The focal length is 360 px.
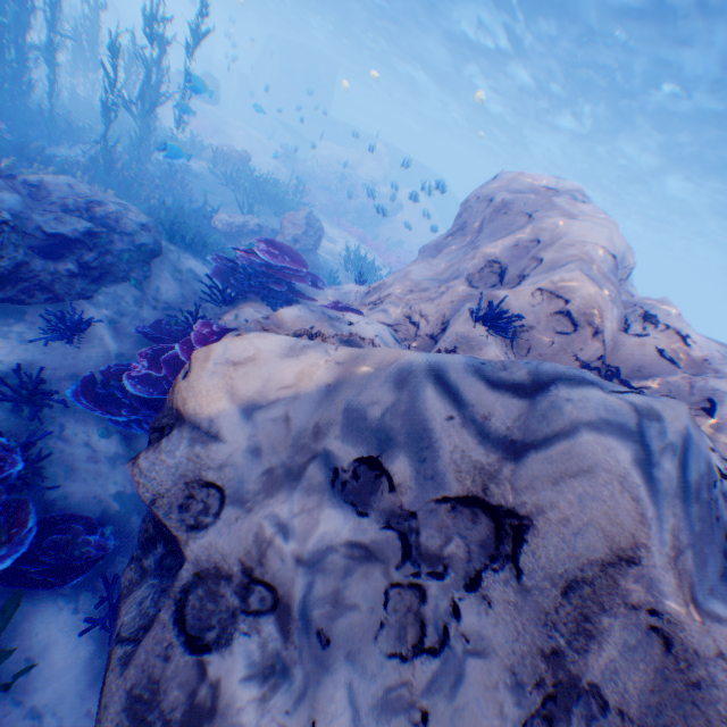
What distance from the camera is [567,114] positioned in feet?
80.8

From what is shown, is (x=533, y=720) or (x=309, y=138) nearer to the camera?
(x=533, y=720)

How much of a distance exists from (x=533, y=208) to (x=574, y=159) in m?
35.1

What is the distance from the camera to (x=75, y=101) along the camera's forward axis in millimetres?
14258

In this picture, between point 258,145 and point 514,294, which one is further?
point 258,145

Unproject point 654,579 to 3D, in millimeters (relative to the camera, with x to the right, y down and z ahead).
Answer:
(1628, 1209, 2031)

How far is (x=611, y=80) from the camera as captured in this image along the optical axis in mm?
18047

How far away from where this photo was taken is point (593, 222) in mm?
5871

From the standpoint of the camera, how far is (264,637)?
2.31m

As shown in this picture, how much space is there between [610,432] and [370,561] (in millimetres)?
1804

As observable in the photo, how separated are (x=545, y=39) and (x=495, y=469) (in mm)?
23791

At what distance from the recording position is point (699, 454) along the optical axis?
231 centimetres

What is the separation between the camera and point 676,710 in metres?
1.99

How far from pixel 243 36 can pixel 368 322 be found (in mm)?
89214

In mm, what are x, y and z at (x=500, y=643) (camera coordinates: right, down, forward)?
(802, 1641, 2131)

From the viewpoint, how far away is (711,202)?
85.6 ft

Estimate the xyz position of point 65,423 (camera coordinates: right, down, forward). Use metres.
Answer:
(-3.54, 0.71, 4.32)

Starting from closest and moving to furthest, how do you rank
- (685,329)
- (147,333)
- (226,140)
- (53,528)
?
(53,528) → (685,329) → (147,333) → (226,140)

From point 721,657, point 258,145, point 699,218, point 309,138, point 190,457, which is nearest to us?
point 721,657

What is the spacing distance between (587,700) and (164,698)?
251cm

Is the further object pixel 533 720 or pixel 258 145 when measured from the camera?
pixel 258 145

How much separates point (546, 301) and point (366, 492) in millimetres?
3815

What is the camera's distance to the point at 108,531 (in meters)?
3.88
